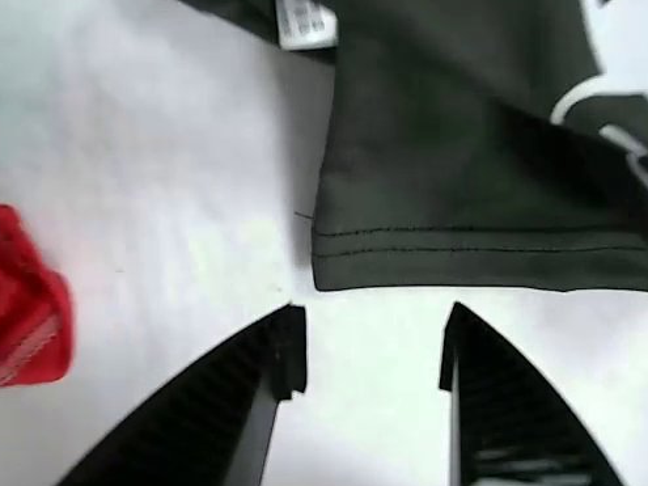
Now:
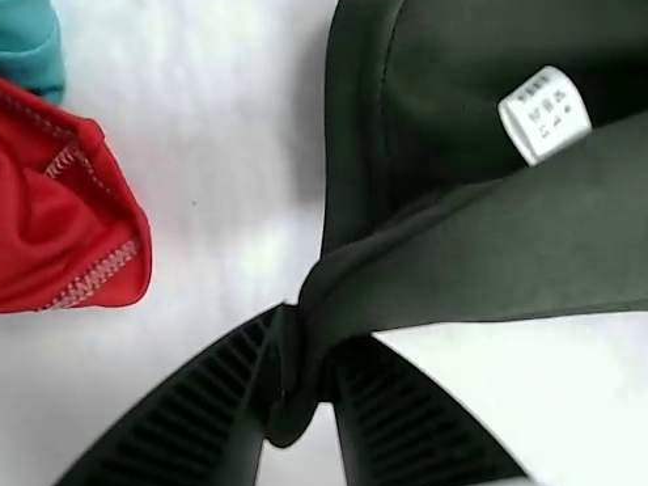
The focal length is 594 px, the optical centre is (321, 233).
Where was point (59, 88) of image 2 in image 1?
out of view
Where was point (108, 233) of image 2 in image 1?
[31, 307]
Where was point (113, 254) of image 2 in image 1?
[37, 330]
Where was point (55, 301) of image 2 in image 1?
out of view
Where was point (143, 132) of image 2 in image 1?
[64, 204]
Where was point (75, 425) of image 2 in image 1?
[14, 475]
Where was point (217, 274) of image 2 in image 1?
[146, 335]
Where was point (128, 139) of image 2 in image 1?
[50, 210]
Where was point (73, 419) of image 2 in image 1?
[12, 470]
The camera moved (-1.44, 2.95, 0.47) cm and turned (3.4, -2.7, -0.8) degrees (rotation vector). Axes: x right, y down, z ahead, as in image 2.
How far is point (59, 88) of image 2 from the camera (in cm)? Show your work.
In image 1: out of view, so can't triangulate
Estimated depth ≈ 16.3 cm
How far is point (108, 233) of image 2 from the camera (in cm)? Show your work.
In image 1: (31, 307)
Lens distortion: small
Corrected for the turn = (31, 307) rotated by (-3.4, 2.7, 0.8) degrees = (61, 337)
Parallax in y = 337 - 233 = 104 px
Pixels from centre = 337 - 233 = 104 px
Depth = (focal length * move down - pixels from centre * move ahead) / parallax = (594 * 2.95 - 104 * 0.47) / 104 = (1752.3 - 48.88) / 104 = 1703.42 / 104 = 16.4 cm
